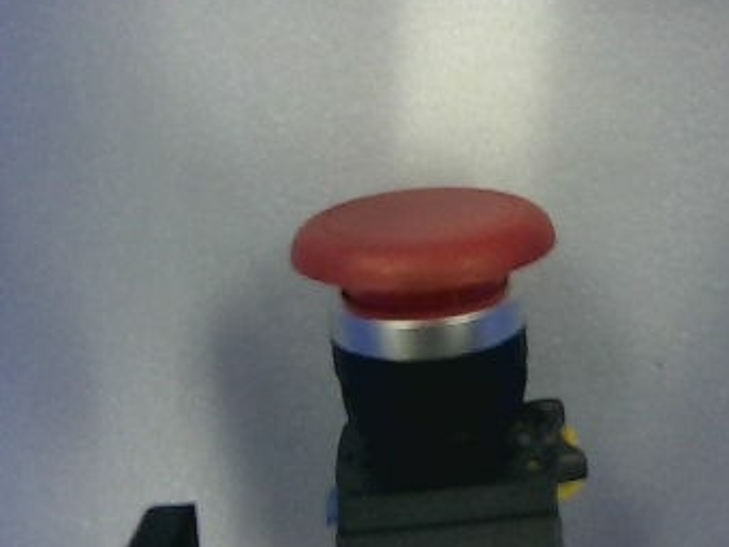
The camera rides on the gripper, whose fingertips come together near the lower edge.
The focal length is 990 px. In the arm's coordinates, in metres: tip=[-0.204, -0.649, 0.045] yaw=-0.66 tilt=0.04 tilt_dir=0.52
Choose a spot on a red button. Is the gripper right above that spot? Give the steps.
Red button: pixel (409, 251)
Where the gripper would land: (470, 532)
Error right in the image ≈ -0.009 m
Error up in the image ≈ 0.049 m
Image right, in the arm's axes = (cos(yaw), sin(yaw)) = (cos(-0.66), sin(-0.66)) = (0.790, -0.613)
Image up, in the arm's axes = (-sin(yaw), cos(yaw)) = (0.613, 0.790)
Move = error right × image right + error up × image up = -0.009 × (0.790, -0.613) + 0.049 × (0.613, 0.790) = (0.023, 0.044) m
New position = tip + move = (-0.204, -0.649) + (0.023, 0.044) = (-0.181, -0.605) m
Distance to move = √(0.023² + 0.044²) = 0.050 m
Lined up (within 0.02 m)? 0.050 ≥ 0.02, so no
